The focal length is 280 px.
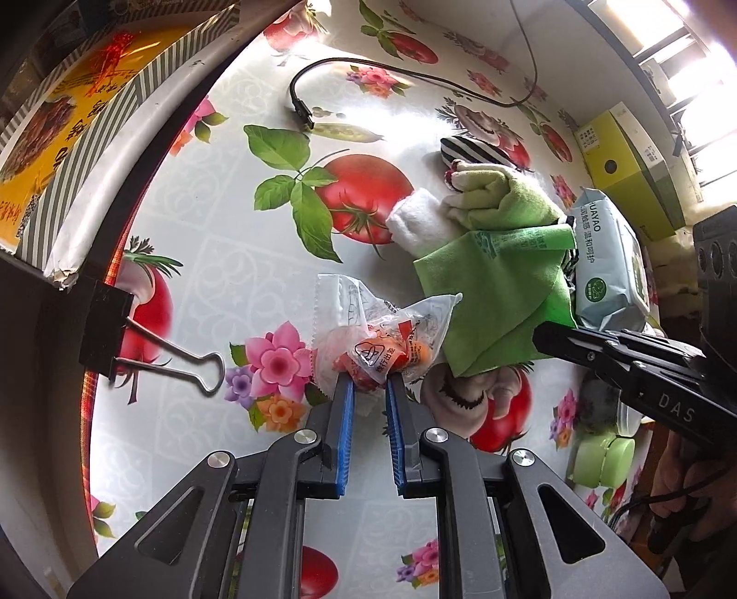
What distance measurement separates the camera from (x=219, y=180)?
0.140m

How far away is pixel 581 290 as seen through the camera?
21.5 centimetres

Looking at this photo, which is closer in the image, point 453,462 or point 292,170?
point 453,462

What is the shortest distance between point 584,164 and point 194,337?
21.56 inches

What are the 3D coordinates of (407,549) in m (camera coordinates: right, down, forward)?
(0.028, 0.163, 0.139)

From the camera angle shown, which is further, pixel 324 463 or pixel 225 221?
pixel 225 221

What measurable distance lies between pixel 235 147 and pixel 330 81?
106 mm

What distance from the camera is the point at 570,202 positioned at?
0.259m

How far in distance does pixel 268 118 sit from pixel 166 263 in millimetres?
118

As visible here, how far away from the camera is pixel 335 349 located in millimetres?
107

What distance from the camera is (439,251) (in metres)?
0.148

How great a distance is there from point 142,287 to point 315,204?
4.41 inches

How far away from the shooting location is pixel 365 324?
10.6 centimetres

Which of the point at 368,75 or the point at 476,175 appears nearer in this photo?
the point at 476,175

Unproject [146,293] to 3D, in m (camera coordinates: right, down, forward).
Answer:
(-0.119, -0.009, 0.119)

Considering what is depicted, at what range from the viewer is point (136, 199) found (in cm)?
12.5

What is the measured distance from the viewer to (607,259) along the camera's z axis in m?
0.192
